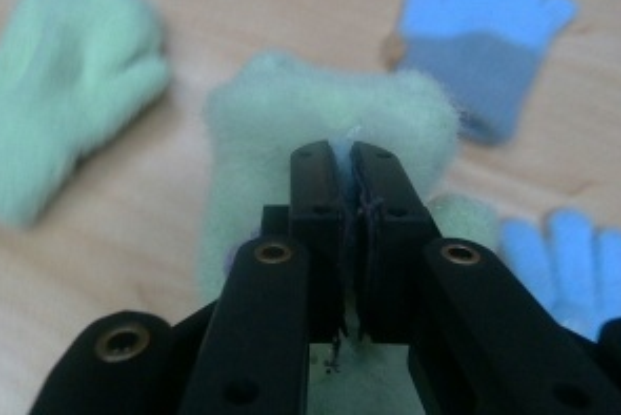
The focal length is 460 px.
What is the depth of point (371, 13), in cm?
24.2
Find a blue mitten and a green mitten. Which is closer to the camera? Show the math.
Blue mitten: at (485, 17), depth: about 23.2 cm
Green mitten: at (72, 72), depth: about 18.7 cm
Depths: 18.7 < 23.2
Answer: green mitten
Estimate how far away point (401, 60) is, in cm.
21.7
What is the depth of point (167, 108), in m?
0.205
